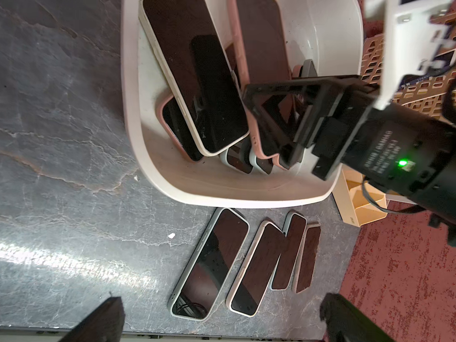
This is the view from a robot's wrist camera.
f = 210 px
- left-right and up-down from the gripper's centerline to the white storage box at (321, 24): 16.0 centimeters right and 15.4 centimeters up.
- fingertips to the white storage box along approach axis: 35.8 centimeters.
